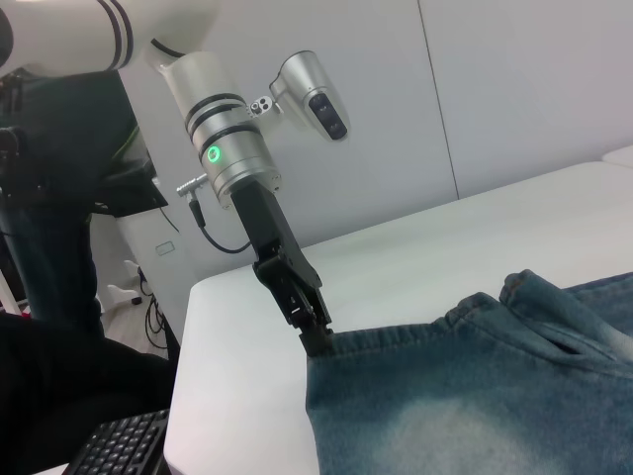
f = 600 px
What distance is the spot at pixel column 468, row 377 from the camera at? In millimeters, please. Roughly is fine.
427 mm
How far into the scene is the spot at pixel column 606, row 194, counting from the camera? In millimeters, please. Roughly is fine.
713 mm
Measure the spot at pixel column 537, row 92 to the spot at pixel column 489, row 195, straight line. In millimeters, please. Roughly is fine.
155 mm
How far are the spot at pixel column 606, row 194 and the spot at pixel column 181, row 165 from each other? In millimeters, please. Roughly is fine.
538 mm
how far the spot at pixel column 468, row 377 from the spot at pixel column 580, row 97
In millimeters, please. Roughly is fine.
570 mm
